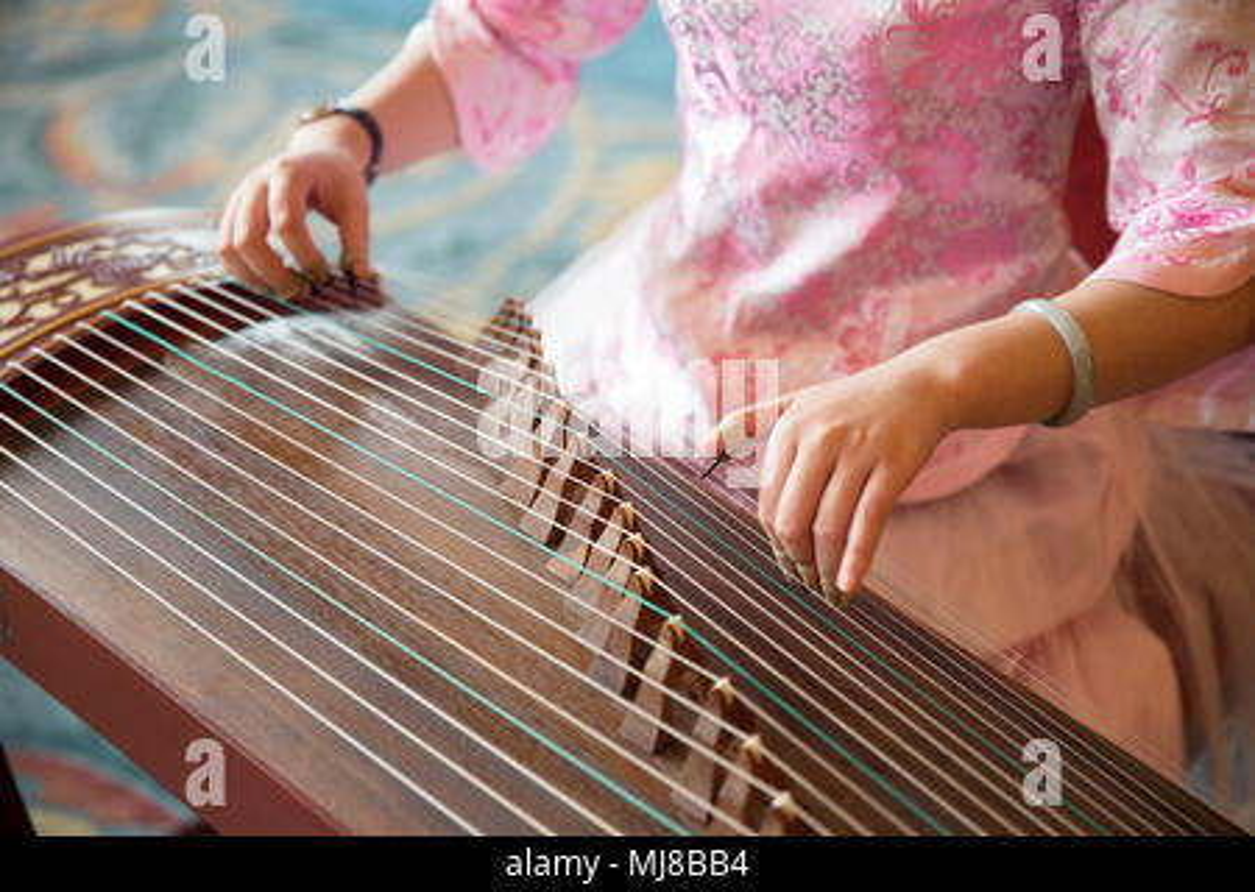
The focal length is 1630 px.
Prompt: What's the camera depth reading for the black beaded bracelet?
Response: 1154 mm

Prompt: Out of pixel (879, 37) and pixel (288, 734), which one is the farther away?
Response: pixel (879, 37)

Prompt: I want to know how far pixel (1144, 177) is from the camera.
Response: 875 mm

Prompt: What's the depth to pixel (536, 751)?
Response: 770 mm

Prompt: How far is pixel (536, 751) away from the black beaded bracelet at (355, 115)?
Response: 560 mm

